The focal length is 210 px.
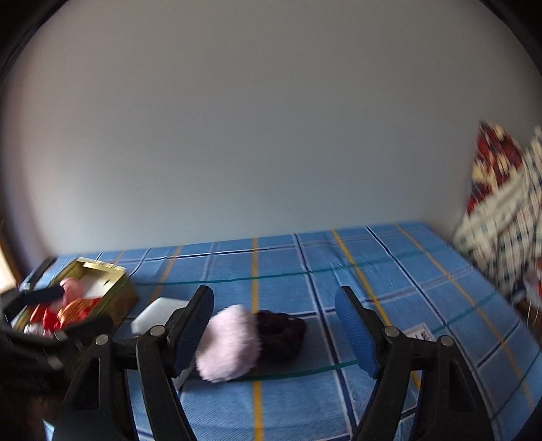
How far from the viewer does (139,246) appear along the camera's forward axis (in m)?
0.404

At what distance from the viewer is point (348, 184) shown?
1.264 feet

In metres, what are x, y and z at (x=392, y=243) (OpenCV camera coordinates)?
(0.228, 0.019, 0.355)

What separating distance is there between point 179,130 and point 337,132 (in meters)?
0.285

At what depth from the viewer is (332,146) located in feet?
1.144

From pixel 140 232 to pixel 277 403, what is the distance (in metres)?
0.417

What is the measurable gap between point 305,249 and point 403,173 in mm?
279

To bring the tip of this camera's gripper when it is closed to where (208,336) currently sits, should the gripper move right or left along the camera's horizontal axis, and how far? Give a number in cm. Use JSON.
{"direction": "left", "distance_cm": 6.3}

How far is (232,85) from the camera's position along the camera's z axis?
28.3cm

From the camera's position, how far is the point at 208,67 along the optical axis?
261 millimetres

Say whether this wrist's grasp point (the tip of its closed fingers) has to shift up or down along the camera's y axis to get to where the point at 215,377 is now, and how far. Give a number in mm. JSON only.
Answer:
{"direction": "down", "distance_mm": 88}

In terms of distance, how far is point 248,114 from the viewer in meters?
0.312

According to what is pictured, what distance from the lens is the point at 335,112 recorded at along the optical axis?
318 mm

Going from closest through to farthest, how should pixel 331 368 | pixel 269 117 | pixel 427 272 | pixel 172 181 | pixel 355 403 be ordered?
pixel 355 403, pixel 331 368, pixel 427 272, pixel 269 117, pixel 172 181

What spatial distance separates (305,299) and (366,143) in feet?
1.004

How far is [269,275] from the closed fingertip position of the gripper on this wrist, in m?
0.184

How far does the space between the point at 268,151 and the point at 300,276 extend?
0.217 metres

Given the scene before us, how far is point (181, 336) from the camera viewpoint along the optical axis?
69 millimetres

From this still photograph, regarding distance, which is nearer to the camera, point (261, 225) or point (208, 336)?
point (208, 336)

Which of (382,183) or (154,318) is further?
(382,183)

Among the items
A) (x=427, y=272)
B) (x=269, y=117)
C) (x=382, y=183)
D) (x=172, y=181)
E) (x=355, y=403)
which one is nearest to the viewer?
(x=355, y=403)

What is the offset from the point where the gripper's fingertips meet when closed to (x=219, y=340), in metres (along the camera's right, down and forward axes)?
(-0.049, 0.057, 0.032)

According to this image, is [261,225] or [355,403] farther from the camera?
[261,225]

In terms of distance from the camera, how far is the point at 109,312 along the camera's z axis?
206 mm

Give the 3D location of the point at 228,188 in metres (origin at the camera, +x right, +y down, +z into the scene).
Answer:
(-0.084, -0.082, 0.371)

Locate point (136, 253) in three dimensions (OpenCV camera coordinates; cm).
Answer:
(-30.8, 4.4, 39.3)

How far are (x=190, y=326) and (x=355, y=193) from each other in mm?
394
